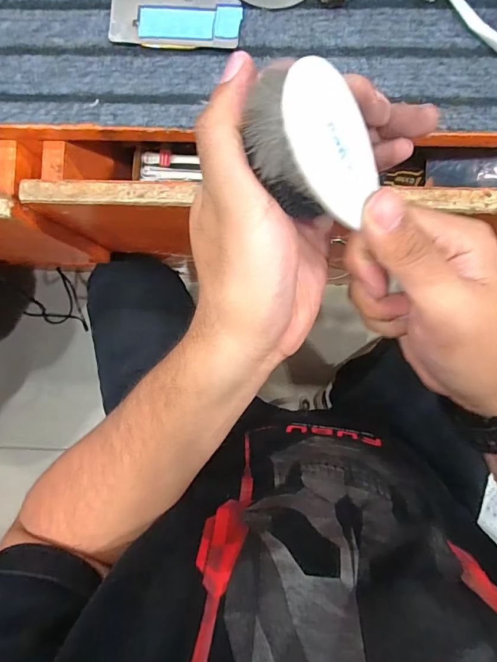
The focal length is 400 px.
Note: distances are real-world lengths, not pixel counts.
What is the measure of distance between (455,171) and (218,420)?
1.070ft

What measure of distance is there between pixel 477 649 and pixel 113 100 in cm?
40.1

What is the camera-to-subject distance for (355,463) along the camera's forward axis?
350 millimetres

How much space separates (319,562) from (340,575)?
14 millimetres

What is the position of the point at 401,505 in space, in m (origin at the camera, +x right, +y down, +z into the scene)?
(0.117, 0.134, 0.318)

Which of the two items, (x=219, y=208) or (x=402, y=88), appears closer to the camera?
(x=219, y=208)

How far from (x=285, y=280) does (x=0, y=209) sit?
250 millimetres

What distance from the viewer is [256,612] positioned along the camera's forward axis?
0.215 meters

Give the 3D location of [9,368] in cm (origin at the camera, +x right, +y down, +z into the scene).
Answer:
(-67.0, 10.4, 111.6)

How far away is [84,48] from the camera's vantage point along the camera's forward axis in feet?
0.964

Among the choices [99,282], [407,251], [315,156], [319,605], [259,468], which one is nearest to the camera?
[315,156]

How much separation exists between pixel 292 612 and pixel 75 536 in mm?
142

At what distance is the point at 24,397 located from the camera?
1.092 m

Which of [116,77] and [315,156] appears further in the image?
[116,77]

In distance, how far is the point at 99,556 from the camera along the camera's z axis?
0.888 ft

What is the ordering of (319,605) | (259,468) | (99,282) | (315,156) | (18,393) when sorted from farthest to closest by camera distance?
(18,393), (99,282), (259,468), (319,605), (315,156)

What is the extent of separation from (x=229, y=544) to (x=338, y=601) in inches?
2.83

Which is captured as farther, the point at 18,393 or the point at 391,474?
the point at 18,393

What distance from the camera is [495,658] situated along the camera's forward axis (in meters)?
0.203

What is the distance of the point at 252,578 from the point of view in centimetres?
23.1

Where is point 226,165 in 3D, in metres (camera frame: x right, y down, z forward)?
(-0.009, -0.064, 0.154)

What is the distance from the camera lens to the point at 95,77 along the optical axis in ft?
0.955

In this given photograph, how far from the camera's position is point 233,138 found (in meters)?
0.153
